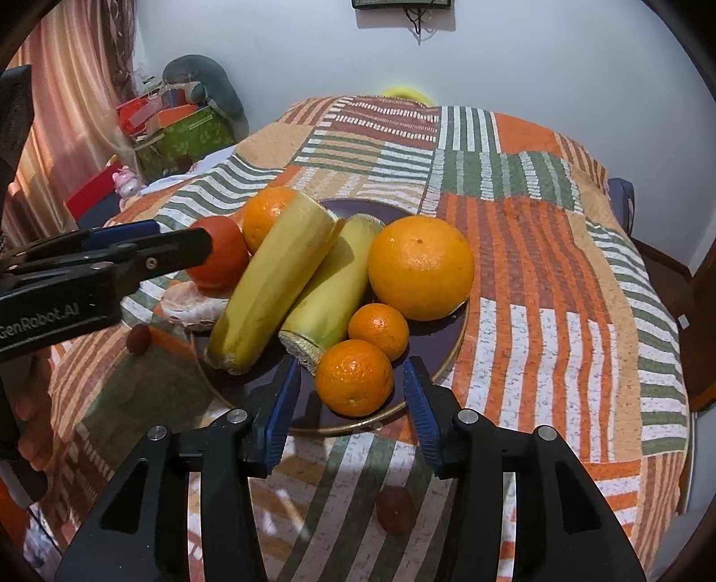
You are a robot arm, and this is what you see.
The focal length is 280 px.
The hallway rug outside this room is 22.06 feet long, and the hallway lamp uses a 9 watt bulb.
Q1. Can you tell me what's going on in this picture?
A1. A black gripper with blue-lined fingers is positioned over a bed with a striped patchwork cover, where a dark round plate holds orange fruits and long yellowish produce, with another gripper-like device at the left.

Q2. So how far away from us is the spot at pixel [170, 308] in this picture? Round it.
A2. 0.16 metres.

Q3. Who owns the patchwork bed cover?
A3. Can't tell from the photo.

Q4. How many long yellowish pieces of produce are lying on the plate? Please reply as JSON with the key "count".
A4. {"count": 2}

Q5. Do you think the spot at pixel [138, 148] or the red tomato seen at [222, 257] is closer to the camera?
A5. The red tomato seen at [222, 257].

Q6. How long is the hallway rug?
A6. The hallway rug is 22.06 feet long.

